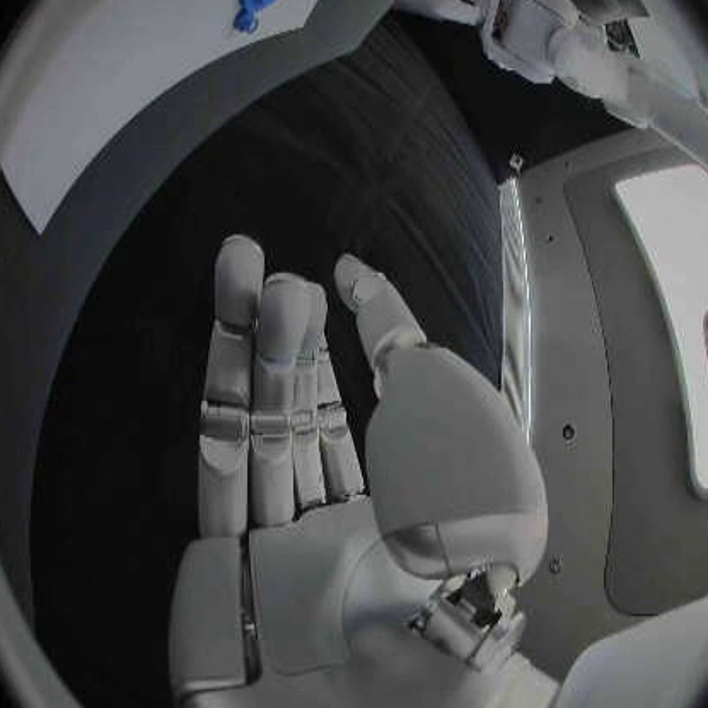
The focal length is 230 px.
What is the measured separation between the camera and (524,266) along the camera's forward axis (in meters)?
1.882

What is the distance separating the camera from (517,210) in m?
2.086

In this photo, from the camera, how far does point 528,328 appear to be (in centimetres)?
172.1

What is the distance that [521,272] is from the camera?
1903mm
